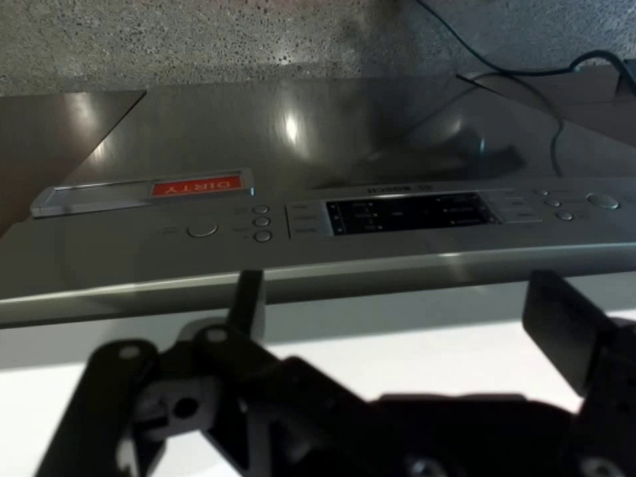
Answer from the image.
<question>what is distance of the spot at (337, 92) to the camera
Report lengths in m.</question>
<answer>About 0.862 metres.</answer>
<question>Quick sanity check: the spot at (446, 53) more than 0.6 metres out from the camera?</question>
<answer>Yes</answer>
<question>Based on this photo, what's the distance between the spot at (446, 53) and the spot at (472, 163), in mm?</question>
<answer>Close to 665 millimetres.</answer>
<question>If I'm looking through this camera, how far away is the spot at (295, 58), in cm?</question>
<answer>Its depth is about 102.0 centimetres.</answer>
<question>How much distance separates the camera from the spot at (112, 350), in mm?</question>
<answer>Around 105 millimetres.</answer>
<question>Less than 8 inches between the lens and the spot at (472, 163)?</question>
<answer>No</answer>
